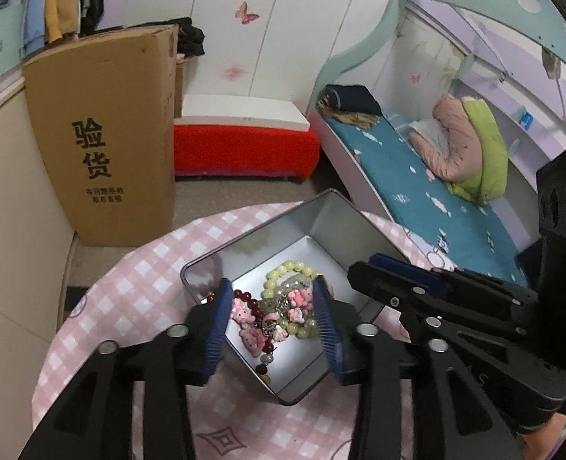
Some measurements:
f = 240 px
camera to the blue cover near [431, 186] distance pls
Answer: 1.074 m
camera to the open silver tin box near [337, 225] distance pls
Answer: 0.218 m
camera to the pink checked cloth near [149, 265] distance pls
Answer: 0.185 m
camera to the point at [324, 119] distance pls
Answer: 1.231 m
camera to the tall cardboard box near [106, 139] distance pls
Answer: 0.528 m
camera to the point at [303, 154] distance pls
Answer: 1.245 m
